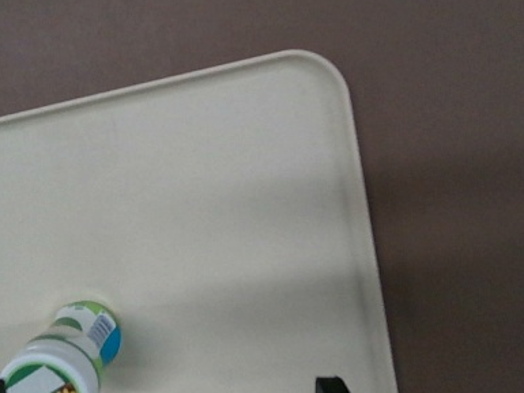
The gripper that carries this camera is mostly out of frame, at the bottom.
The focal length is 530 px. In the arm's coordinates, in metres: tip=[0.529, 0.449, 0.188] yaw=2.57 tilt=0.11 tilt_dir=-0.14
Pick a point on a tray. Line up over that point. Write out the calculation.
Tray: at (192, 201)
Spot straight below the gripper: (213, 231)
Gap right in the image ≈ -0.013 m
Gap up in the image ≈ 0.020 m
Image right, in the arm's axes = (cos(yaw), sin(yaw)) = (cos(2.57), sin(2.57)) = (-0.841, 0.541)
Image up, in the arm's axes = (-sin(yaw), cos(yaw)) = (-0.541, -0.841)
Move = gap right * image right + gap up * image up = -0.013 * (-0.841, 0.541) + 0.020 * (-0.541, -0.841) = (0.000, -0.024) m
Target = tip + move = (0.529, 0.449) + (0.000, -0.024) = (0.529, 0.425) m
Distance to move = sqrt(0.000^2 + (-0.024)^2) = 0.024 m
Lined up to begin with (within 0.02 m)? 0.024 >= 0.02, so no
